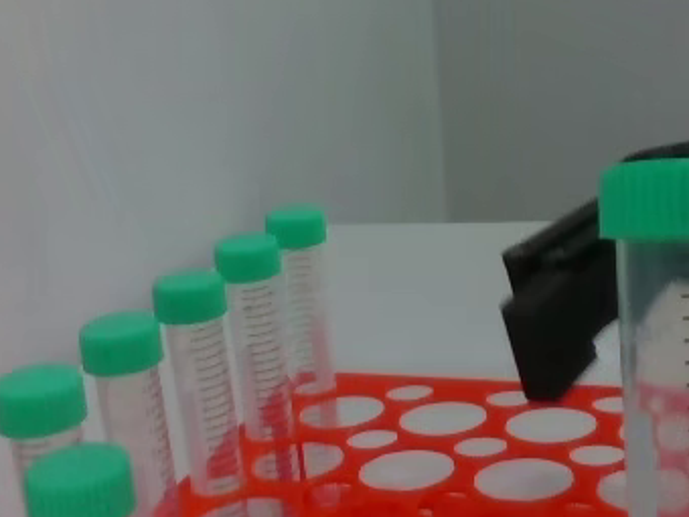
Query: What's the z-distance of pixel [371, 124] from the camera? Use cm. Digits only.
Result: 99.6
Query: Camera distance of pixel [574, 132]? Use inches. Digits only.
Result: 42.9
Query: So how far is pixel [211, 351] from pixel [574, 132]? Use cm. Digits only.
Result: 78.1
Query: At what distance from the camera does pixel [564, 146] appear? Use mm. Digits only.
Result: 1098
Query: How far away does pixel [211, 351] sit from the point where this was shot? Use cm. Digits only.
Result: 36.0
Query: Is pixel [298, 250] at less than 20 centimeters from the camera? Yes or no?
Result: No.
